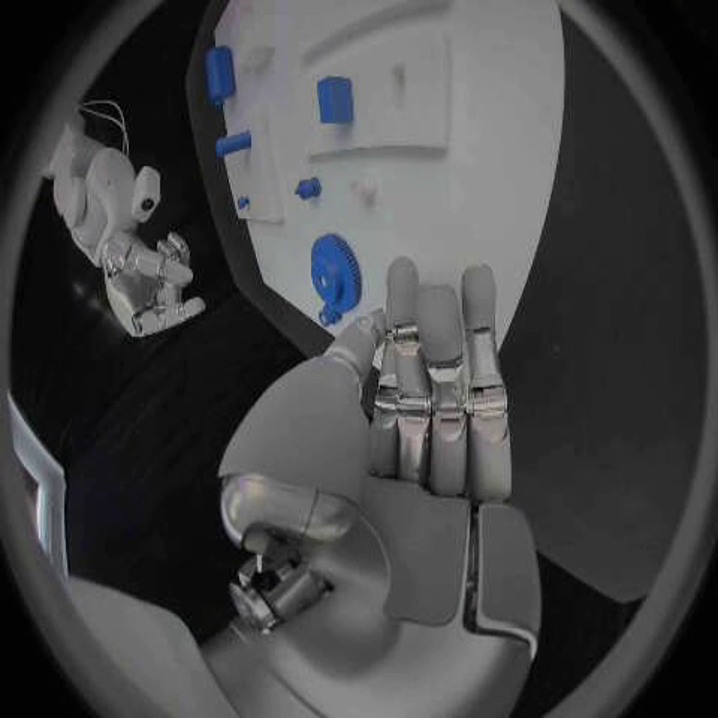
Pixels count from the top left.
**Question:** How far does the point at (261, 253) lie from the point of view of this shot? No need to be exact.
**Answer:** 0.29 m

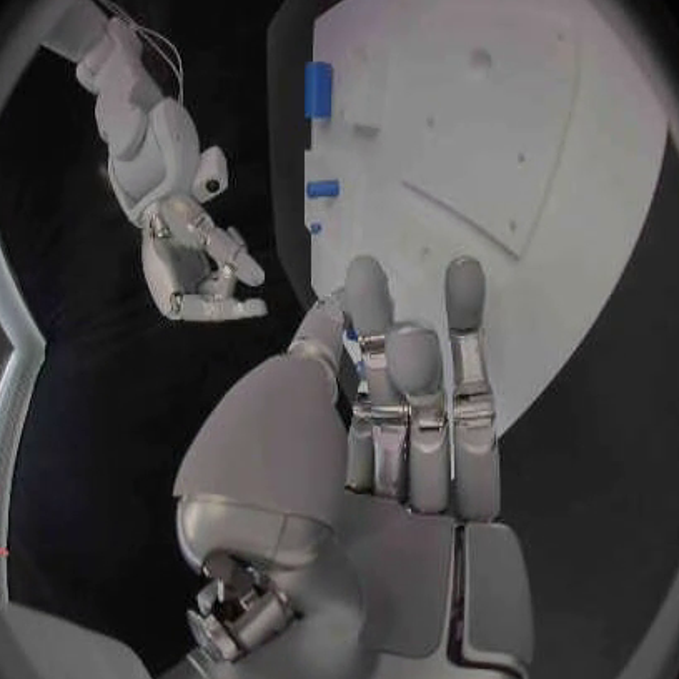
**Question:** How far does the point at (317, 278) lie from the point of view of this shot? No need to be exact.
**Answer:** 0.39 m

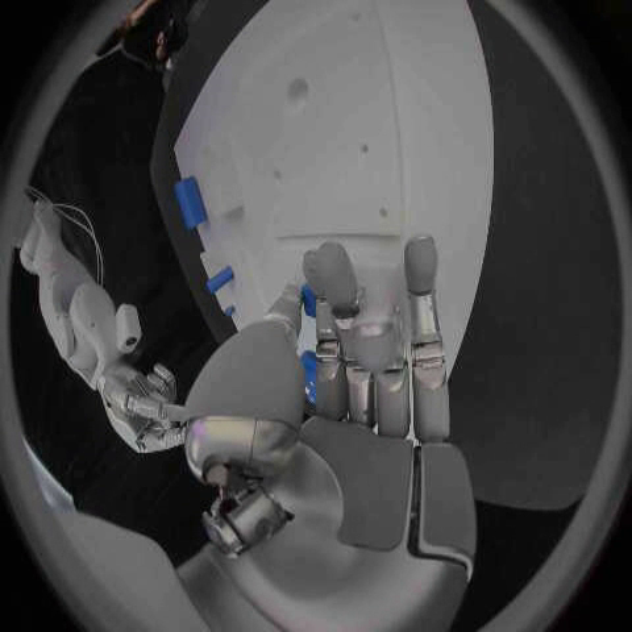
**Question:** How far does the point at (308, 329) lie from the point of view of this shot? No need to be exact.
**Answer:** 0.19 m

